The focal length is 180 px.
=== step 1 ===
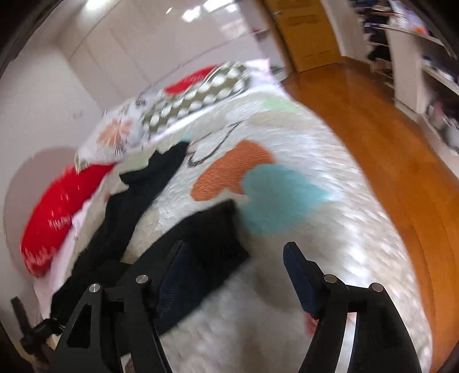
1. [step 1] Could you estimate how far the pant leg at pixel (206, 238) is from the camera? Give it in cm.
~17.5 centimeters
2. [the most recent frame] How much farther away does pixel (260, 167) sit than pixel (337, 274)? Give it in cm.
~9.4 centimeters
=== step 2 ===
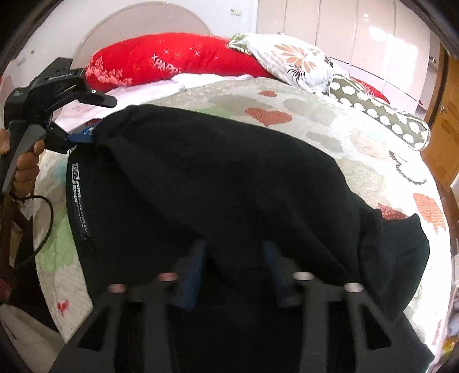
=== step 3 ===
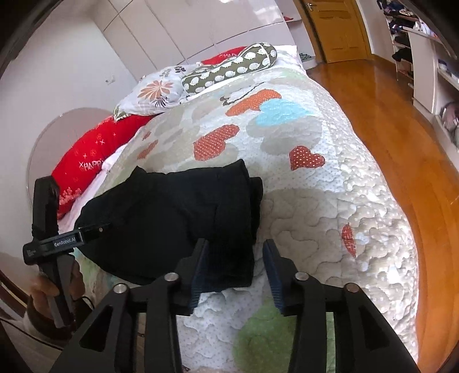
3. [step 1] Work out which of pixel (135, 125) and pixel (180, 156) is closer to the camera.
pixel (180, 156)
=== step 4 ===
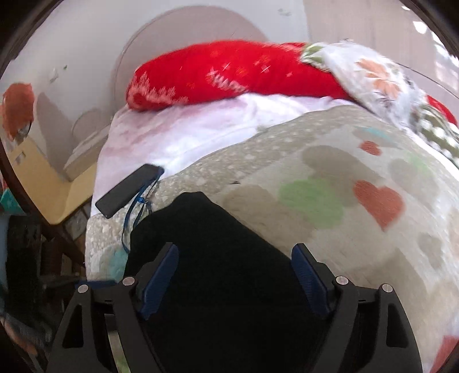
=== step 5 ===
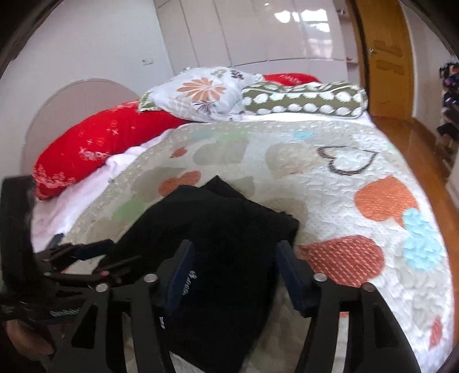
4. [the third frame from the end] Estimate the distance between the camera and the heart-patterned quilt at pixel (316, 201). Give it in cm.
~16.1 centimeters
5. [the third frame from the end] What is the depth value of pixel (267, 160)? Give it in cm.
~21.9 centimeters
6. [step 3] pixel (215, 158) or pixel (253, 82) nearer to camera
pixel (215, 158)
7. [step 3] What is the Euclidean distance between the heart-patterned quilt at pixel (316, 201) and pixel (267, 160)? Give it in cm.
~8.5 centimeters
